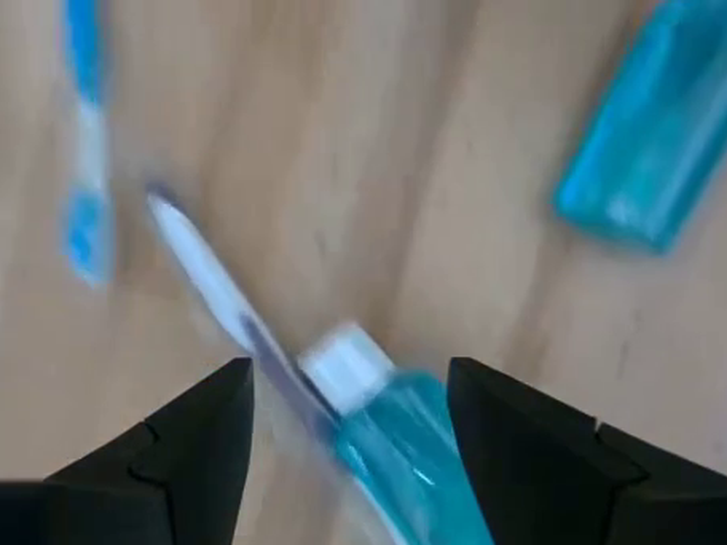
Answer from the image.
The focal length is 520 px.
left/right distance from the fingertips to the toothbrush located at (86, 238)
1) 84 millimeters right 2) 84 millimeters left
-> 2) 84 millimeters left
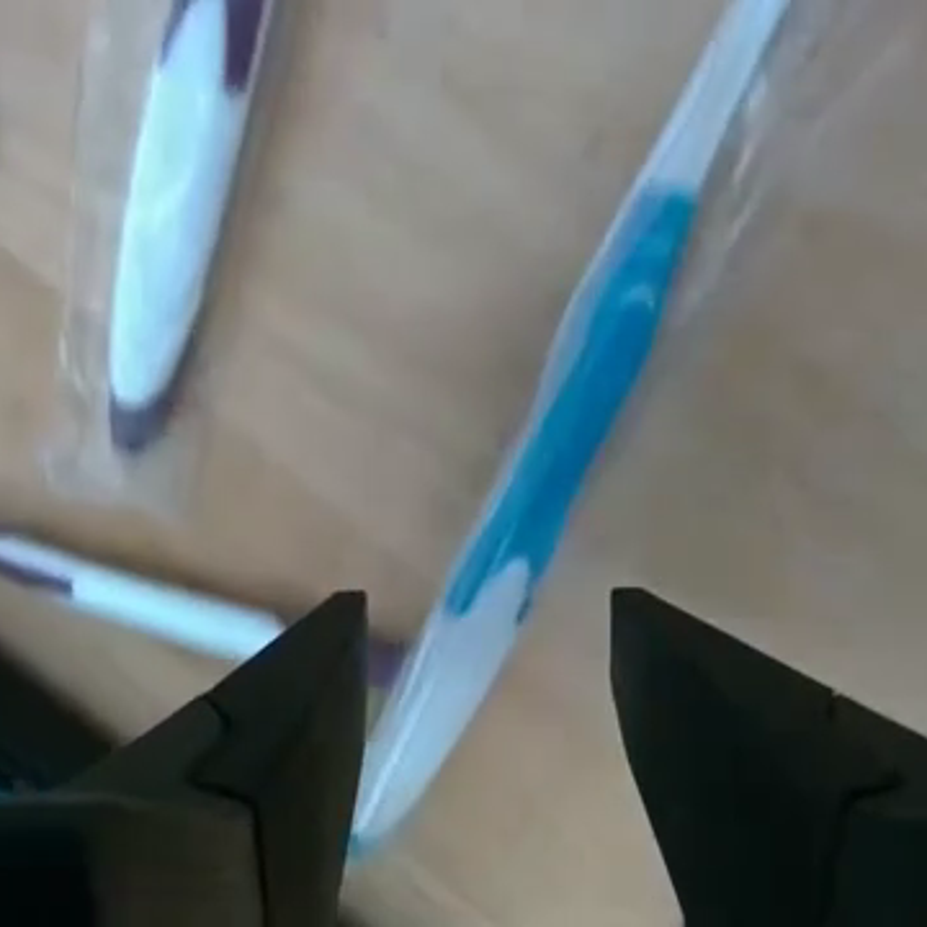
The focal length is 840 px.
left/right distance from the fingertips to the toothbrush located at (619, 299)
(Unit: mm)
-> 16 millimeters right
